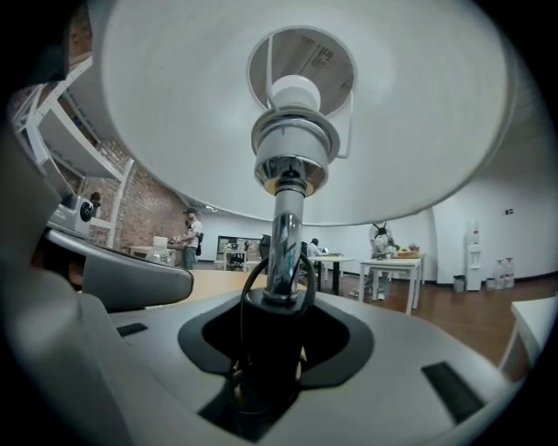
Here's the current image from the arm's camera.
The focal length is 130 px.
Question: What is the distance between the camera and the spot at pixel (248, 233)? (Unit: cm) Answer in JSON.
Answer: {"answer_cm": 554}

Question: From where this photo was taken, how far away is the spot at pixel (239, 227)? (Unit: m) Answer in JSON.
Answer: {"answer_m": 5.47}

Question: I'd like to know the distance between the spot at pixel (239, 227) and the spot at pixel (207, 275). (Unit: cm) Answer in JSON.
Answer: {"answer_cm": 493}

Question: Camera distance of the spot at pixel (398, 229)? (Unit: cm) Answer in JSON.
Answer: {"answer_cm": 263}

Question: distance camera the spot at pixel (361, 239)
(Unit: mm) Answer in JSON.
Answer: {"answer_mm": 3557}

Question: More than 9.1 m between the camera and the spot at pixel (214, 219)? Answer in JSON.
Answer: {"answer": false}

